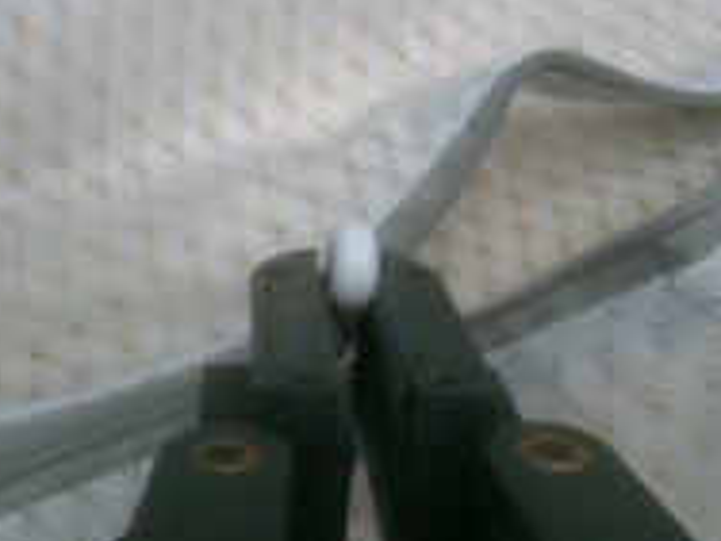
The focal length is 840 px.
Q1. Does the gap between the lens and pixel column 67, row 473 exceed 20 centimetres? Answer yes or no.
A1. No.

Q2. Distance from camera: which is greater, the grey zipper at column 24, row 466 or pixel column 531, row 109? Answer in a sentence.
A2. Of the two, the grey zipper at column 24, row 466 and pixel column 531, row 109, the farther is pixel column 531, row 109.

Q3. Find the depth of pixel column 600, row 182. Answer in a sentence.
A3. The estimated depth of pixel column 600, row 182 from the camera is 13.8 centimetres.

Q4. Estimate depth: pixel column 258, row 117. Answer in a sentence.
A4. Pixel column 258, row 117 has a depth from the camera of 14.0 centimetres.

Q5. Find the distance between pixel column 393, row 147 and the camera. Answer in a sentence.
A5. The camera is separated from pixel column 393, row 147 by 13.6 centimetres.

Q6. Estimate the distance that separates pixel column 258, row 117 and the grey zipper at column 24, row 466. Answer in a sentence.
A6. The Euclidean distance from pixel column 258, row 117 to the grey zipper at column 24, row 466 measures 6.9 centimetres.

